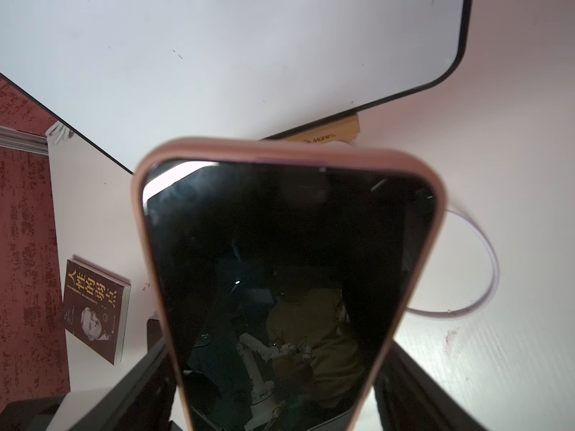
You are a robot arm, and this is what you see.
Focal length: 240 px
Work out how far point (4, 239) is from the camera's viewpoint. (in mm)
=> 525 mm
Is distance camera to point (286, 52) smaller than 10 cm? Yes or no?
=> no
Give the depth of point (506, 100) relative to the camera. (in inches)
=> 9.8 in
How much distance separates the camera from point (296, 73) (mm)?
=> 222 mm
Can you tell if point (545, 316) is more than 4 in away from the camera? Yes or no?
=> yes
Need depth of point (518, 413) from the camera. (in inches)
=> 9.6 in
